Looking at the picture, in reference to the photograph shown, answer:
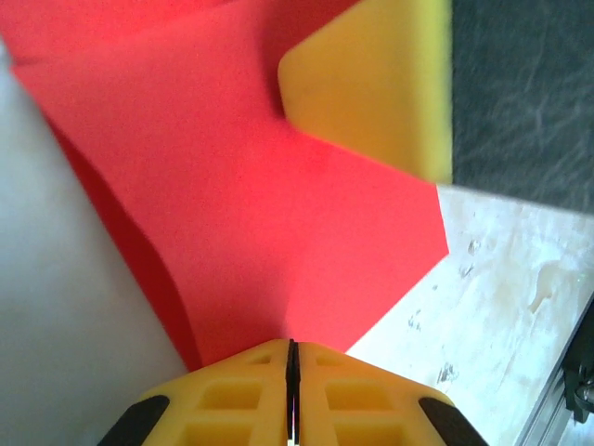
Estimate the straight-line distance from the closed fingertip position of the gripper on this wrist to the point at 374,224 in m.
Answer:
0.05

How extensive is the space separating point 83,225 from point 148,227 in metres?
0.01

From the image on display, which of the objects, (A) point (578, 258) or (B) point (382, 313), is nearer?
(B) point (382, 313)

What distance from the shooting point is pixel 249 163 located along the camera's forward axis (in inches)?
3.26

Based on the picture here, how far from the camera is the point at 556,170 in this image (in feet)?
0.19

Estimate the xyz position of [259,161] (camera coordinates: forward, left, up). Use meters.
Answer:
(0.084, 0.007, 0.015)

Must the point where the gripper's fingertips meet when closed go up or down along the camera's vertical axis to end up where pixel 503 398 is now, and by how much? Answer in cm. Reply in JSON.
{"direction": "down", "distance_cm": 5.9}

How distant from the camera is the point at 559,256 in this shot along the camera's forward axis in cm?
22.6

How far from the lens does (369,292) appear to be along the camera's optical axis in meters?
0.12

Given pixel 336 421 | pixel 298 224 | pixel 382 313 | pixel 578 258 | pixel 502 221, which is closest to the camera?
pixel 336 421

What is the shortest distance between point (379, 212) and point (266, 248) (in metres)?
0.04

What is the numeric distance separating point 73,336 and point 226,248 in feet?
0.11

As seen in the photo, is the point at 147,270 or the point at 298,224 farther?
the point at 298,224

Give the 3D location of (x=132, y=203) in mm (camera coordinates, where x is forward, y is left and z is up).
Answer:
(69, 30, 4)

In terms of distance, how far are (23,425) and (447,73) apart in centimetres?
9.1

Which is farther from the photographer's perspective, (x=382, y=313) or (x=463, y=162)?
(x=382, y=313)

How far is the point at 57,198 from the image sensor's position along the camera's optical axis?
6.1 cm

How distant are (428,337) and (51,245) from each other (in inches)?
5.06

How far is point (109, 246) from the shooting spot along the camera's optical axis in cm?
6.7

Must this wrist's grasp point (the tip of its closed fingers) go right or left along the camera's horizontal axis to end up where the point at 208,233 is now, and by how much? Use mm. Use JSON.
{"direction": "left", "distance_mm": 19}

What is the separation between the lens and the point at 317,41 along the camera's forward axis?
6.7 cm

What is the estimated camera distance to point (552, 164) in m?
0.06

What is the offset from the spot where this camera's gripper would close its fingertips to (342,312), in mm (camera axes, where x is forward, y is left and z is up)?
(15, -15, 9)

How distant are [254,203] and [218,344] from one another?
34 mm

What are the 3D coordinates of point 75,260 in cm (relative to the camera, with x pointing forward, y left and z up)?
(6.4, 3.8, -0.6)

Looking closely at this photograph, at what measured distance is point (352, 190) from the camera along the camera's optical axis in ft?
0.34

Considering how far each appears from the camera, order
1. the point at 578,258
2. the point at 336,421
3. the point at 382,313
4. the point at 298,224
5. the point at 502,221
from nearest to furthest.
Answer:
1. the point at 336,421
2. the point at 298,224
3. the point at 382,313
4. the point at 502,221
5. the point at 578,258
